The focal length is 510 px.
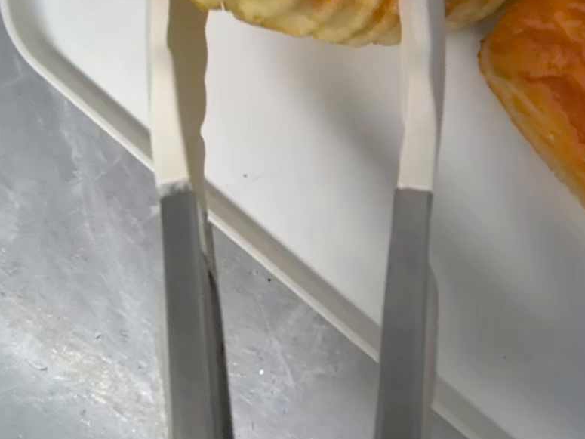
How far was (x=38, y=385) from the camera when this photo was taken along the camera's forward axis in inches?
7.72

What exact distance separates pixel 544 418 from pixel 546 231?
6.7 cm

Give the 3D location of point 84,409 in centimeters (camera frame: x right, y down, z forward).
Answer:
(-8.0, 6.9, 19.6)

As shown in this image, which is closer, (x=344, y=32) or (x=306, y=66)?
(x=344, y=32)

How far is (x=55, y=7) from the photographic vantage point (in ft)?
0.641

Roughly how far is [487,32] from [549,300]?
0.098 metres

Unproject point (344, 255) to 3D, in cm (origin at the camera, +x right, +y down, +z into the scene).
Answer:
(2.1, 1.3, 19.2)

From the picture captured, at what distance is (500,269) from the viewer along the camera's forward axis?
0.191 m

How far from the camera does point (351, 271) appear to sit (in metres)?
0.192

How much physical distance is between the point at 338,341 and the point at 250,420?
0.146 ft

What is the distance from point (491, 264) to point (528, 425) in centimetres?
5.9

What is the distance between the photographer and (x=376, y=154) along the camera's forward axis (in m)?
0.192

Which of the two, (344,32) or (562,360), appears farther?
(562,360)

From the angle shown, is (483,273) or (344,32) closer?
(344,32)

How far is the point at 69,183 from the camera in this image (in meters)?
0.198

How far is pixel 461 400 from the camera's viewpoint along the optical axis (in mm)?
191

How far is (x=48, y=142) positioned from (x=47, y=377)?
3.36 inches

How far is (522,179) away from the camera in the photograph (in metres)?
0.192

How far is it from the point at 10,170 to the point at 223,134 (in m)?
0.084

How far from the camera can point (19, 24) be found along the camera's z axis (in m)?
0.188

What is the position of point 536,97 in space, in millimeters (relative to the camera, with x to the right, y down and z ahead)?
(82, -38, 172)
